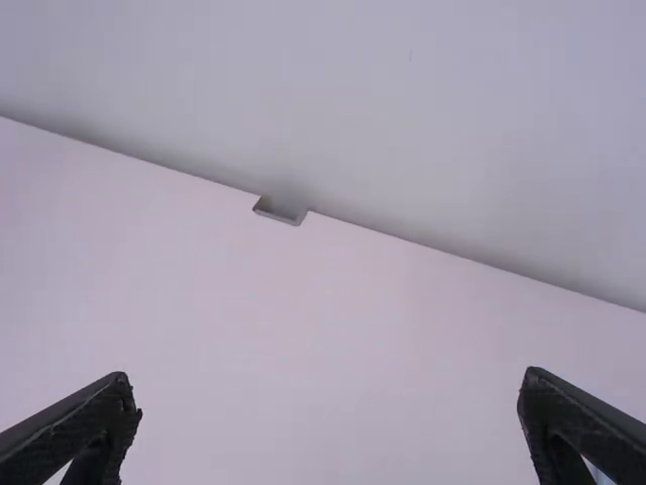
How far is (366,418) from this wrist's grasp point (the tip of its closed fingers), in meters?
0.265

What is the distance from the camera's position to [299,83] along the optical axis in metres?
0.415

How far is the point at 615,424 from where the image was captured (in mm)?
65

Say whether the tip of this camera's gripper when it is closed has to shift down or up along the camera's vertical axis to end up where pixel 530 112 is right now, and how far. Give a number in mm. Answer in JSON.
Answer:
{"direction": "up", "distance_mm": 157}

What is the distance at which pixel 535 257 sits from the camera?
1.498 ft

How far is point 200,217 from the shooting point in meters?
0.478

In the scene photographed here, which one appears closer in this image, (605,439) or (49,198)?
(605,439)

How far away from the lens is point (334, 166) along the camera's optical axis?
46.9 cm

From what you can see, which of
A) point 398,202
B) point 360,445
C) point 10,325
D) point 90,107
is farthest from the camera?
point 90,107

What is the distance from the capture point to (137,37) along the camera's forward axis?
1.463 feet

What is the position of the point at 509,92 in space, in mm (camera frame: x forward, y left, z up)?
(351, -165, 138)

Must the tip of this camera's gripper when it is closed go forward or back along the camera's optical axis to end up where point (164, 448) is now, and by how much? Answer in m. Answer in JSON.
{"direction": "forward", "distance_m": 0.215}

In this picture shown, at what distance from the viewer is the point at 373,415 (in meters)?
0.336

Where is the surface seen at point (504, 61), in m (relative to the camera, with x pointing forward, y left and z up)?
(0.336, -0.154, 0.159)

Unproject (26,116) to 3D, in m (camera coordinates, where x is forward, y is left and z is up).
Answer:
(0.608, 0.462, 0.203)

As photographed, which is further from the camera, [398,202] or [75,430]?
[398,202]

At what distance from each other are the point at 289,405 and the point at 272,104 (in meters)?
0.314

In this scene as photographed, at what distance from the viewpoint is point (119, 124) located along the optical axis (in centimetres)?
54.9

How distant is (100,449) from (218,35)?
0.424 m

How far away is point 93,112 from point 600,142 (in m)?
0.613

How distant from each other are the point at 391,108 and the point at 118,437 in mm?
377

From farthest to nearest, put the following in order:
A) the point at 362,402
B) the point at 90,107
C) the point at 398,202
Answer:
the point at 90,107
the point at 398,202
the point at 362,402

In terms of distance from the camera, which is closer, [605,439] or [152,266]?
[605,439]

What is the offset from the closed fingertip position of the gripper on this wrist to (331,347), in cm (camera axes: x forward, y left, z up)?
(28.1, -0.6, -6.0)

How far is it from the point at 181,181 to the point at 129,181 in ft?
0.216

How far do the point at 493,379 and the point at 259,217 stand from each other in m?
0.308

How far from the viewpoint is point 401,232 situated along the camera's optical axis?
1.647ft
